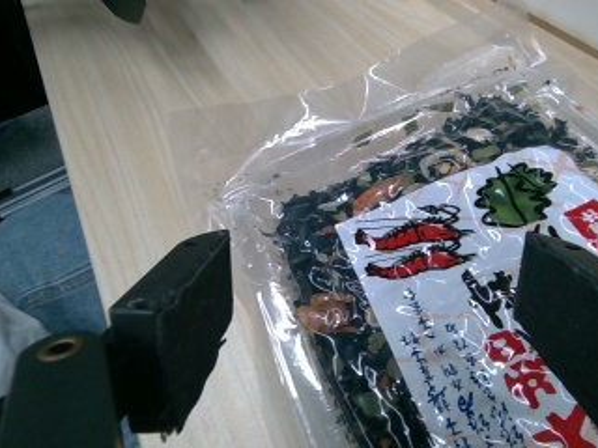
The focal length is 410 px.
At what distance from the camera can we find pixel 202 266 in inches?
3.20

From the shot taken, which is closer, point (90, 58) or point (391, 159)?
point (391, 159)

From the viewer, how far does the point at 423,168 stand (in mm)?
173

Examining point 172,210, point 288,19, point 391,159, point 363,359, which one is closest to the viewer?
point 363,359

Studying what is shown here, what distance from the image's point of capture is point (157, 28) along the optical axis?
1.018 feet

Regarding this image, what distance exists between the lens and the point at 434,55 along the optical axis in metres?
0.227

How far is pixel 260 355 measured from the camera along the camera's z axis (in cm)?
15.9

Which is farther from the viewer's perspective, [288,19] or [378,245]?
[288,19]

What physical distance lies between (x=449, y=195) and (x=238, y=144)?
0.387 ft

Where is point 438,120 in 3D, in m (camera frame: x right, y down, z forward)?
(0.068, -0.051, 0.193)

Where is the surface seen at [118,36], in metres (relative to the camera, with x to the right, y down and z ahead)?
(-0.134, -0.141, 0.315)

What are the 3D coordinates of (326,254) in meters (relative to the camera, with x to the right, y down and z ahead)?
(0.011, 0.012, 0.162)

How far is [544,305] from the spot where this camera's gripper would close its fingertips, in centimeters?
4.6

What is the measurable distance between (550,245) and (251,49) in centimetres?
23.9

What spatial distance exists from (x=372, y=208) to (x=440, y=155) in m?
0.040

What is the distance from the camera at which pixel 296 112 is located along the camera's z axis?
0.226 metres

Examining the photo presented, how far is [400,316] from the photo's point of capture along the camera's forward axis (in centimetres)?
13.9

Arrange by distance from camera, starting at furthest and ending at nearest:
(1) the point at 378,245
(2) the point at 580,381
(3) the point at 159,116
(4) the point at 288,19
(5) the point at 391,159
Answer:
1. (4) the point at 288,19
2. (3) the point at 159,116
3. (5) the point at 391,159
4. (1) the point at 378,245
5. (2) the point at 580,381

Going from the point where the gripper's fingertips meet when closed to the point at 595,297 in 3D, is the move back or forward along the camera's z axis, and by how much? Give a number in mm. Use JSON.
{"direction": "back", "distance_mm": 43}

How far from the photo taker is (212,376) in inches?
6.27

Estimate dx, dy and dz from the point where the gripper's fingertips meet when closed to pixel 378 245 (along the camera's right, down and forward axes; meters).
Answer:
(0.013, 0.002, 0.046)

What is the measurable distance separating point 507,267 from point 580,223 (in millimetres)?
34

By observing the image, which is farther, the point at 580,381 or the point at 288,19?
the point at 288,19

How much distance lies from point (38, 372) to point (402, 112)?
18.7 cm

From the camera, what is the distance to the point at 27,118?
4.417ft

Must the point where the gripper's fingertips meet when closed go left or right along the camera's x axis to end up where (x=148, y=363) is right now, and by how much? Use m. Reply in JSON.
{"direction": "left", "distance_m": 0.042}

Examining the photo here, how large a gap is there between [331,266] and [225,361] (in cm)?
5.6
